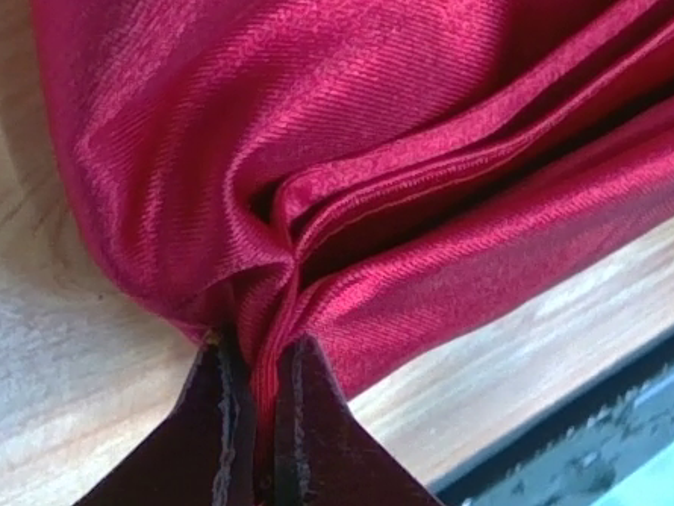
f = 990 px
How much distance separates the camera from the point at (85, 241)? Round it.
Depth: 12 cm.
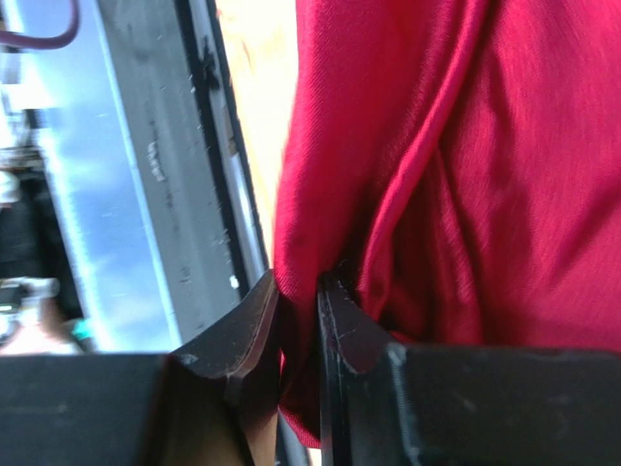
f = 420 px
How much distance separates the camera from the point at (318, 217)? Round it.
Depth: 12 cm.
